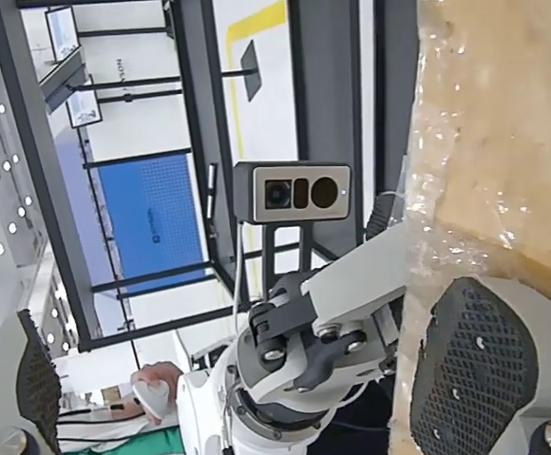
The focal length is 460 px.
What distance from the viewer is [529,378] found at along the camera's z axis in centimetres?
7.1

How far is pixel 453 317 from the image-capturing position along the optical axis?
0.095m

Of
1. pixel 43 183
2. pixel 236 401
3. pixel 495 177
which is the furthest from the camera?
pixel 43 183

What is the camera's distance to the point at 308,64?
1317mm

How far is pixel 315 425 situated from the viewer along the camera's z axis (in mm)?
249

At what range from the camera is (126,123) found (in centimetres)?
307.4

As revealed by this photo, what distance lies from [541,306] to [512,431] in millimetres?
27

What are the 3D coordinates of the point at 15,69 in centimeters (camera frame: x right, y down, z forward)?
(-47.1, -28.0, 87.6)

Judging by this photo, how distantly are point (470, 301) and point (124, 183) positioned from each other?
288.5 cm

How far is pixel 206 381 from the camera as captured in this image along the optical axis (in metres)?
0.298

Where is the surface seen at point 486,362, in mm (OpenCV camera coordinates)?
(40, 26, 83)

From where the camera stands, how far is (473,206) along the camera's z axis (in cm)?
10.4

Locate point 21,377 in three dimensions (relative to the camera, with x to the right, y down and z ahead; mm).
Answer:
(-54, 32, 96)

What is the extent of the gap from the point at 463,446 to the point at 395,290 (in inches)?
2.67

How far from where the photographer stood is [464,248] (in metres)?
0.108

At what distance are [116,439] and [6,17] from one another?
757 mm

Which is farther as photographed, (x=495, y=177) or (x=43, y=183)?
(x=43, y=183)

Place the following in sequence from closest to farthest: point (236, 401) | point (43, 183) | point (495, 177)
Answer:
1. point (495, 177)
2. point (236, 401)
3. point (43, 183)

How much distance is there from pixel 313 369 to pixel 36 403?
105 mm

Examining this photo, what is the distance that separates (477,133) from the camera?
0.099 meters
